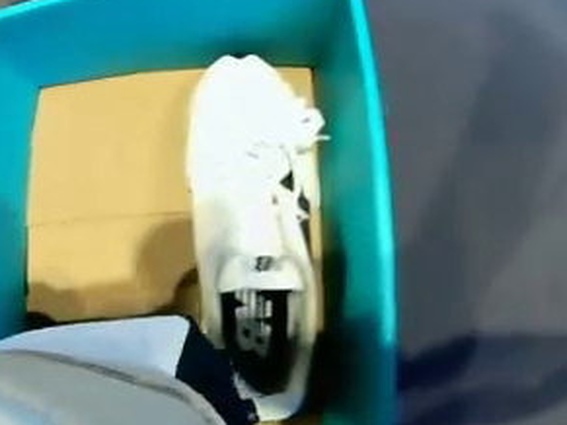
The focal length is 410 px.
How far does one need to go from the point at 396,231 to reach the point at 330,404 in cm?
17.5

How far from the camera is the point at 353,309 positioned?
0.933 ft

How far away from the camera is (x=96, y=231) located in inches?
13.69

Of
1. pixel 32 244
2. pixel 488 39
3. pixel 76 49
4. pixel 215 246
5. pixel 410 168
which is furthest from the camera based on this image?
pixel 488 39

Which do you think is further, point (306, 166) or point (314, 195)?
point (314, 195)

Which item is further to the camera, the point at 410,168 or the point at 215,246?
the point at 410,168

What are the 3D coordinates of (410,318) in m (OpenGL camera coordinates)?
(0.124, -0.098, -0.378)

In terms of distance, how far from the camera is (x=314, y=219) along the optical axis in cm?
37.6

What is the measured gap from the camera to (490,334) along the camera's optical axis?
388 millimetres

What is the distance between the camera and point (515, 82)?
1.459 ft

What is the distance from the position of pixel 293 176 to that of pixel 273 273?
7.9 centimetres

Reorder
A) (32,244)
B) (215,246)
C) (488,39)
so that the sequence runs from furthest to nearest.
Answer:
(488,39), (32,244), (215,246)

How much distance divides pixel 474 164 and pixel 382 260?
9.66 inches

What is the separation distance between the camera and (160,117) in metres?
0.372

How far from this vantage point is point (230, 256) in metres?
0.254

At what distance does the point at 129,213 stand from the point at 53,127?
0.124 metres

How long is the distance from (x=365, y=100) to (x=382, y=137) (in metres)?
0.027

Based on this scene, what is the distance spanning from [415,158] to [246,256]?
23.4 cm

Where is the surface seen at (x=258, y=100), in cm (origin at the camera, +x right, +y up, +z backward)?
(-1.8, 8.7, -31.0)

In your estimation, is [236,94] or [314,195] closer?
[236,94]

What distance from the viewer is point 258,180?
0.284 meters

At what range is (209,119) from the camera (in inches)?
12.05

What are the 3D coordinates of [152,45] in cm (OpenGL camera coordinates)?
(-10.9, 15.2, -33.1)
